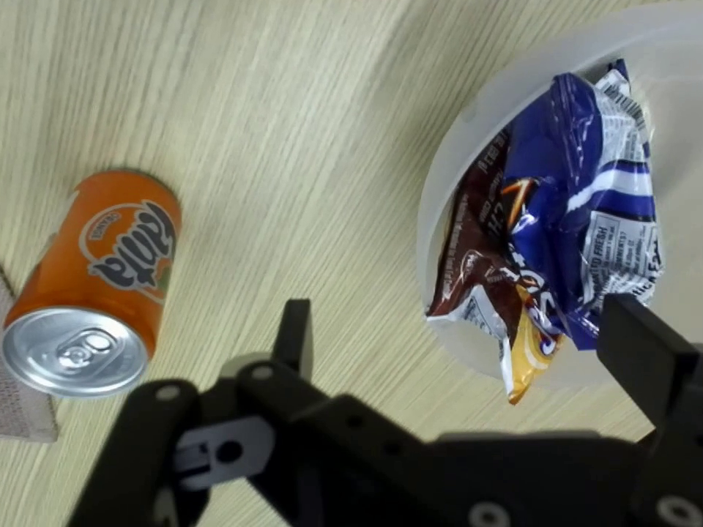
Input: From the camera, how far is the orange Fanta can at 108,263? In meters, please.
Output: around 0.220 meters
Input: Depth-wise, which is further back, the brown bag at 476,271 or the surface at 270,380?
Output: the brown bag at 476,271
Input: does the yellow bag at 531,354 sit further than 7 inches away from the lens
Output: yes
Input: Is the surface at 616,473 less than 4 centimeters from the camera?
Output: no
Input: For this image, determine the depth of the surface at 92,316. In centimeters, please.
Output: around 20.5 centimeters
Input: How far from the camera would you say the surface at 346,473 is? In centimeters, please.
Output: around 8.5 centimeters
